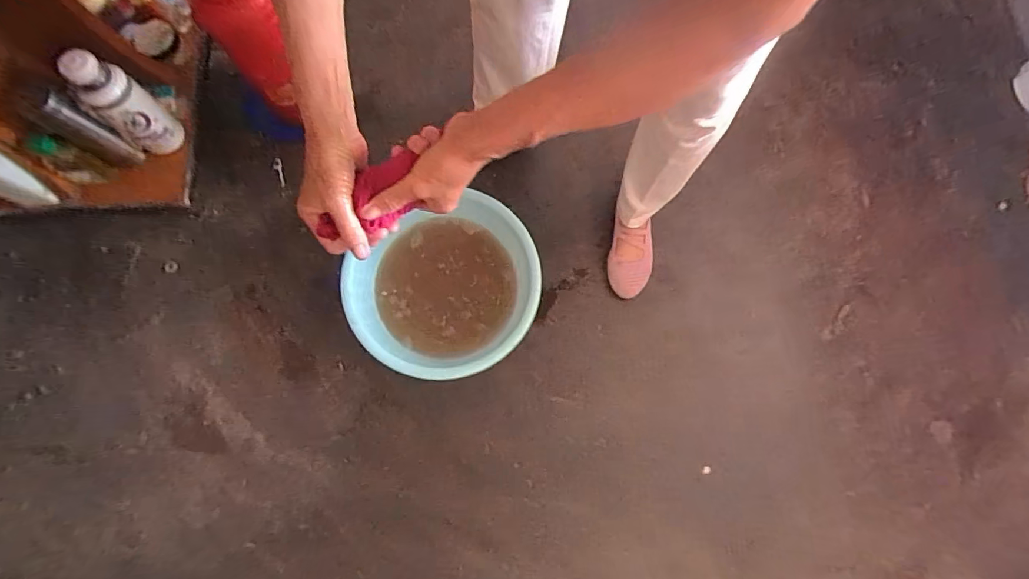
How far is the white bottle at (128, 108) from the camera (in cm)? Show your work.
Edge pixels: (58, 56), (180, 148)
Physical size ≈ 27.4 cm
Apparent size = sqrt((180 - 58)^2 + (148 - 56)^2) = 153 px
Focal length ≈ 450 px
Depth = focal length * physical size / apparent size = 450 * 27.4 / 153 = 80.6 cm
